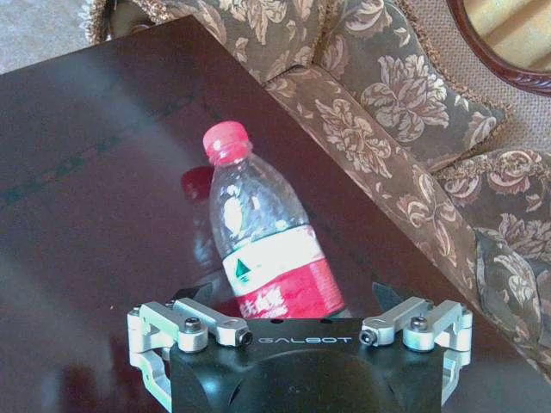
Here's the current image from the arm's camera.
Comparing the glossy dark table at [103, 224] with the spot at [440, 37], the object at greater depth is the spot at [440, 37].
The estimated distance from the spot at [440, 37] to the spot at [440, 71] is 14.1 cm.
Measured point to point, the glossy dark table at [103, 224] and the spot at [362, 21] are 108.6 cm apart.
